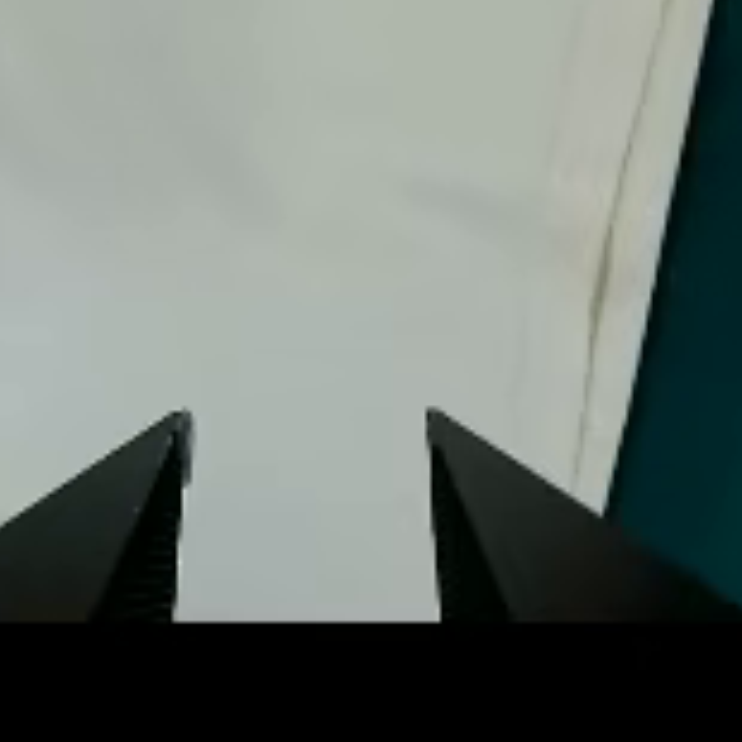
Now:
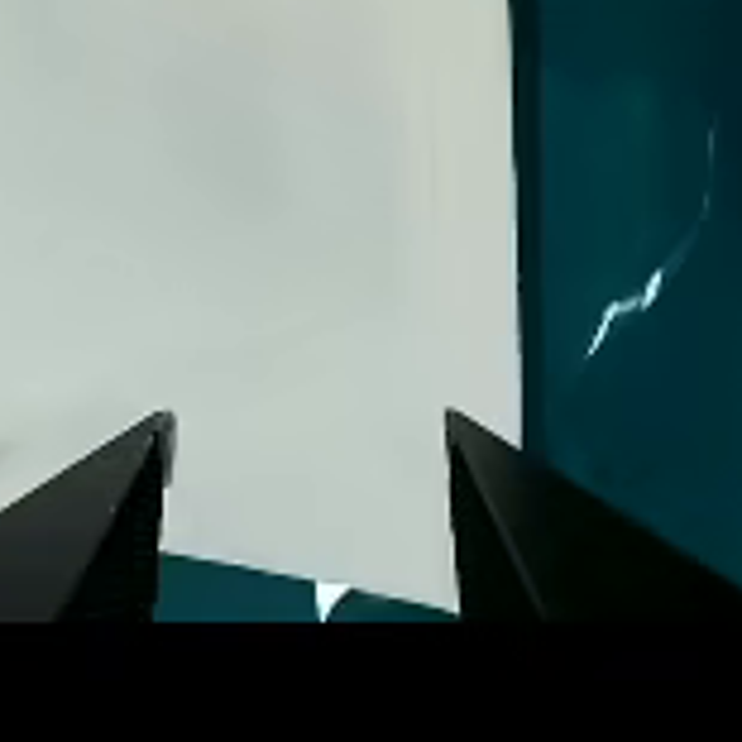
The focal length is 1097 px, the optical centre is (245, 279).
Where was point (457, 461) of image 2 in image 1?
on the gripper
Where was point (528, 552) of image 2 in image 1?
on the gripper
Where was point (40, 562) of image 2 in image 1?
on the gripper
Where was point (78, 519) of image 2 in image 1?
on the gripper
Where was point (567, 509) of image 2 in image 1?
on the gripper
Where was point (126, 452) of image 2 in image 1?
on the gripper
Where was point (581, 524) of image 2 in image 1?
on the gripper
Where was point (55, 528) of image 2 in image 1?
on the gripper
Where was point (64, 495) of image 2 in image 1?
on the gripper
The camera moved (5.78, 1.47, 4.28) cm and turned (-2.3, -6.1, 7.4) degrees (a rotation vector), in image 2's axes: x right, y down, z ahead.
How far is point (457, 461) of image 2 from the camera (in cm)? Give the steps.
Same point in image 1: it moves with the camera, so can't triangulate
Depth by eye ≈ 15.2 cm
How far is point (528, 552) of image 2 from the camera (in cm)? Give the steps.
Same point in image 1: it moves with the camera, so can't triangulate
Depth by eye ≈ 12.2 cm
